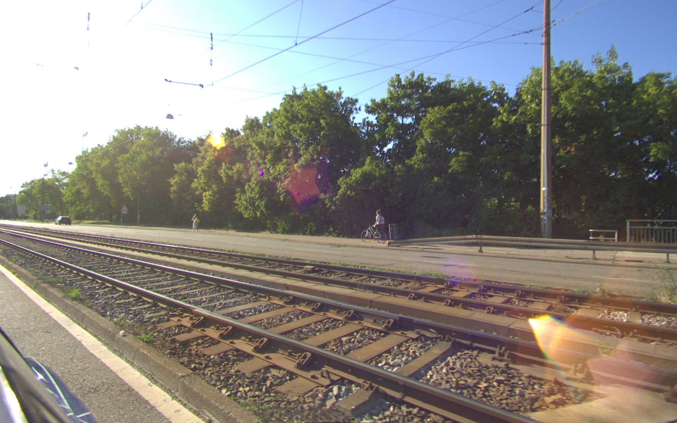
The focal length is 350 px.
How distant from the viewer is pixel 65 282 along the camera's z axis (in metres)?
9.13

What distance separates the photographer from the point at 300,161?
95.1 ft

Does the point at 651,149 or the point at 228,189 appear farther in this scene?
the point at 228,189

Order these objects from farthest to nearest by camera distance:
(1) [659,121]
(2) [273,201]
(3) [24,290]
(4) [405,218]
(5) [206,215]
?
(5) [206,215] > (2) [273,201] > (4) [405,218] > (1) [659,121] > (3) [24,290]

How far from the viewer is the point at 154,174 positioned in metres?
51.4

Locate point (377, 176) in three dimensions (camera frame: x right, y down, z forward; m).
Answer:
(2.78, -2.06, 21.99)

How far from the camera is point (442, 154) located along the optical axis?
70.9ft

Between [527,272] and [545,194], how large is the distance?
807 centimetres

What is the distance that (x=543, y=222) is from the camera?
17584mm

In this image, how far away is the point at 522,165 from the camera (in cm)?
1876

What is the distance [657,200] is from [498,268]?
13.7 m

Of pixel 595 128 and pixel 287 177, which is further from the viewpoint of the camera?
pixel 287 177

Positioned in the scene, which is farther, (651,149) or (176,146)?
(176,146)

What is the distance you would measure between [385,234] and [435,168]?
549 centimetres

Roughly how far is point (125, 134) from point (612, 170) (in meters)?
71.3

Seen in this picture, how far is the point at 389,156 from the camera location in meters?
24.3

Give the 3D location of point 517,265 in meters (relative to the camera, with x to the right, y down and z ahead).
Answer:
(6.78, 1.97, 12.93)

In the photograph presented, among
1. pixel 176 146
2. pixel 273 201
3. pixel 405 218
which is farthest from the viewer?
pixel 176 146

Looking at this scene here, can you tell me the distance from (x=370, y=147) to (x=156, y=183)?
125 feet

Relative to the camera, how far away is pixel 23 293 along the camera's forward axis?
806 centimetres

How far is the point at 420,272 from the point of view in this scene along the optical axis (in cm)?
1062

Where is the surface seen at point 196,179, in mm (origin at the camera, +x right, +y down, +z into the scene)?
(-17866, -3902, 45829)

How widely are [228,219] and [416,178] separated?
2153 cm
